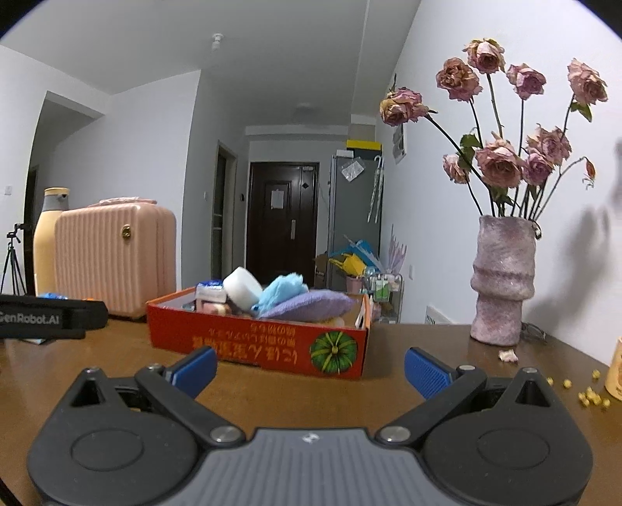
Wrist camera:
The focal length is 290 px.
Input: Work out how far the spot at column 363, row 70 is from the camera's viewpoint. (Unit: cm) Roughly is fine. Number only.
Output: 229
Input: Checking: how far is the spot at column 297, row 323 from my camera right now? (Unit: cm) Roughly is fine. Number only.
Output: 35
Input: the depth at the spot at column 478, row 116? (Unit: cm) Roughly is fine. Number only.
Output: 84
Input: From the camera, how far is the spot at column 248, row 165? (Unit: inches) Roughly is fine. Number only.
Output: 184
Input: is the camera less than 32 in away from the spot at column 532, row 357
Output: yes
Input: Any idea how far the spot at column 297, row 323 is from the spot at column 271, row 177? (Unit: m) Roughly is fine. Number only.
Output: 4.76
